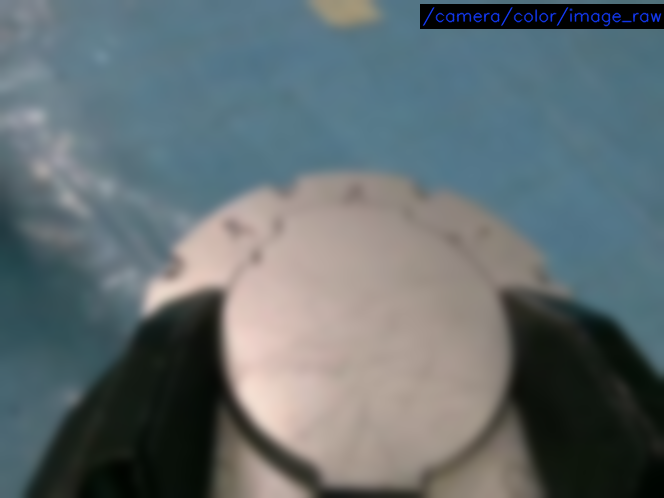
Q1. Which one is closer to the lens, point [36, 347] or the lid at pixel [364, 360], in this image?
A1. the lid at pixel [364, 360]

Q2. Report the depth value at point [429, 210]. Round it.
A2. ~0.12 meters

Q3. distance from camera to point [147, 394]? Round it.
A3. ~0.06 meters

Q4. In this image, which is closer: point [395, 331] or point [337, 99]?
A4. point [395, 331]

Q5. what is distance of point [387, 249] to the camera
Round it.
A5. ~0.10 meters

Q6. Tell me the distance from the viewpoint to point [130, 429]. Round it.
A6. ~0.06 meters

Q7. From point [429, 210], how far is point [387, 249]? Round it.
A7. ~0.02 meters

